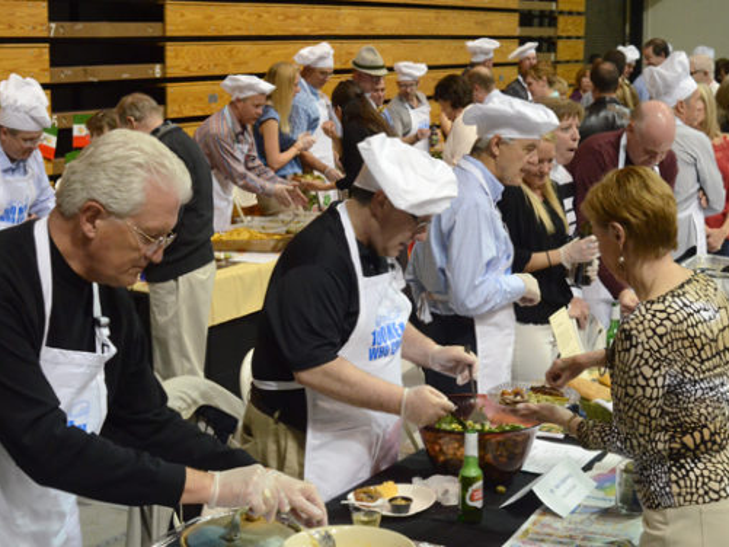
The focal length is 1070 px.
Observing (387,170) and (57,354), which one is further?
(387,170)

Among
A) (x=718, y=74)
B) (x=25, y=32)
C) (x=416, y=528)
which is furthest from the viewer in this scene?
(x=718, y=74)

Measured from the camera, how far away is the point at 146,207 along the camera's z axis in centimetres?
182

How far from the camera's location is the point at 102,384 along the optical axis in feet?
6.72

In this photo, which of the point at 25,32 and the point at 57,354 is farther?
the point at 25,32

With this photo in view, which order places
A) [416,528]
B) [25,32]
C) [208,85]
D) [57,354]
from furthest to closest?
[208,85] → [25,32] → [416,528] → [57,354]

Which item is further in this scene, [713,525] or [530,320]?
[530,320]

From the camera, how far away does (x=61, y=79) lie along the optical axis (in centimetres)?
711

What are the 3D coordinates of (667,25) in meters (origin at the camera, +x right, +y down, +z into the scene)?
(4.60, -3.77, 16.20)

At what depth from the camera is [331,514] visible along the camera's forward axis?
2359 mm

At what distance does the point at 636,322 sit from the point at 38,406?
44.4 inches

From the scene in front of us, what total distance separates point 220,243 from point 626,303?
8.57ft

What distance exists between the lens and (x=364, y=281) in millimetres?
2560

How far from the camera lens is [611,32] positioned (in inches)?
634

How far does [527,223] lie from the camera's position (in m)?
3.75

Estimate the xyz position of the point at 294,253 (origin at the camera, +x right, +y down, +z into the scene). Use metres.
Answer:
(-0.17, -0.05, 2.55)

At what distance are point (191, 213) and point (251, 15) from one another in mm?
4162

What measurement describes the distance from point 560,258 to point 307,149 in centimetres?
339

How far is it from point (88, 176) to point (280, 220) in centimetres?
423

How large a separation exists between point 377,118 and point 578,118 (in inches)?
77.7

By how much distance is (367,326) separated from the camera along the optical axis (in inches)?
102

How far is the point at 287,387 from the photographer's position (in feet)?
8.72

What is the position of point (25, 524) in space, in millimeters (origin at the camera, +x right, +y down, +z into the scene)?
(-620, 459, 1985)
